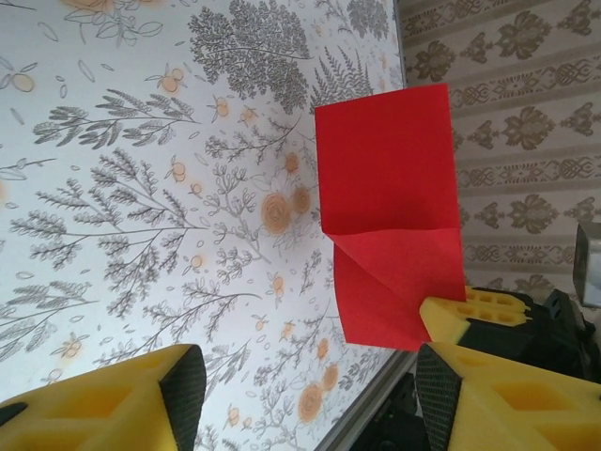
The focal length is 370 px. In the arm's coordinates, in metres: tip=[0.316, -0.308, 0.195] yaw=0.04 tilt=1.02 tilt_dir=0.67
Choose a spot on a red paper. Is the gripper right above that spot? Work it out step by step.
Red paper: at (385, 145)
Where the gripper would land: (57, 306)
Error right in the image ≈ 0.163 m
Error up in the image ≈ 0.103 m
Image right, in the arm's axes = (cos(yaw), sin(yaw)) = (cos(0.04), sin(0.04)) = (0.999, 0.040)
Image up, in the arm's axes = (-sin(yaw), cos(yaw)) = (-0.040, 0.999)
Move = error right × image right + error up × image up = 0.163 × (0.999, 0.040) + 0.103 × (-0.040, 0.999) = (0.159, 0.109) m
Goal = tip + move = (0.316, -0.308) + (0.159, 0.109) = (0.475, -0.199) m
Distance to move = √(0.159² + 0.109²) = 0.193 m
Lined up (within 0.02 m)? 0.193 ≥ 0.02, so no
